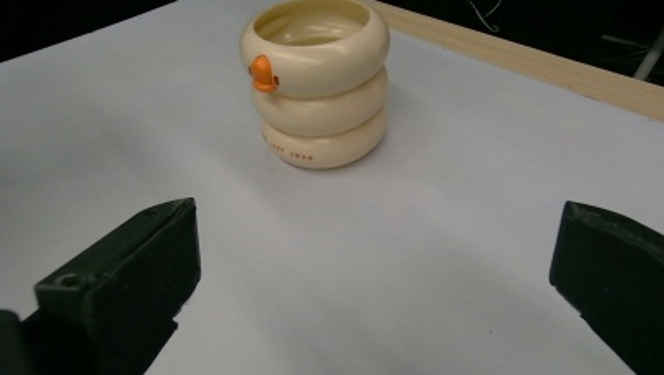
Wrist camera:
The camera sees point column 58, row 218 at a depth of 274 mm.
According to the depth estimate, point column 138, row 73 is 413 mm from the camera.
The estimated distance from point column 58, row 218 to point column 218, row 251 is 137 mm.
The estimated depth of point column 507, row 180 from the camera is 259 mm.
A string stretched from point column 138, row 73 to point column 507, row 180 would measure 401 mm.
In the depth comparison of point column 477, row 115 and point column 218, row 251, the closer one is point column 218, row 251.
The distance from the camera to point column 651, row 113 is 319 mm.
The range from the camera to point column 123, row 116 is 357 mm.
